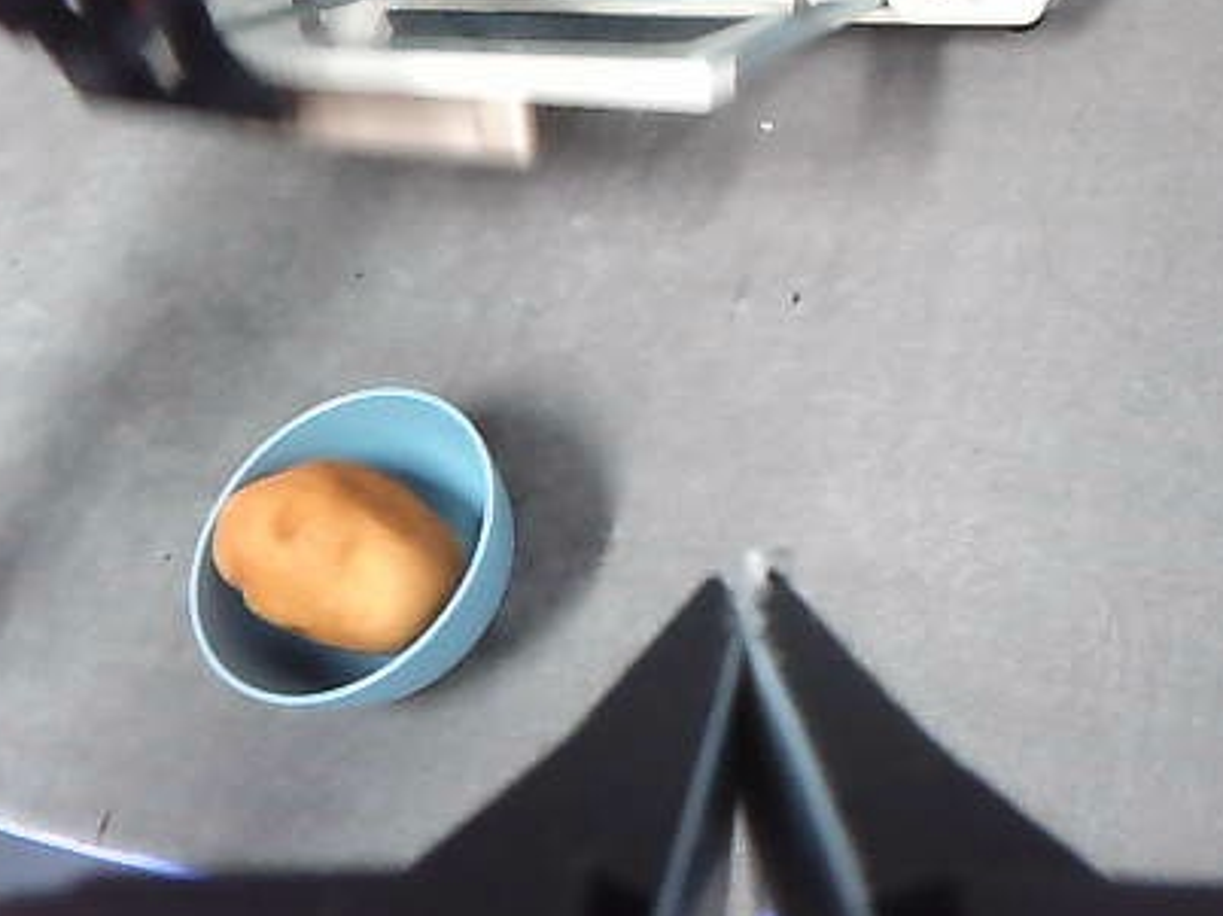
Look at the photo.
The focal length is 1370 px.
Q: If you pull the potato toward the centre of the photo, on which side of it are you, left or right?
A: right
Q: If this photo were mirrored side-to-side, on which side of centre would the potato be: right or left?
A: right
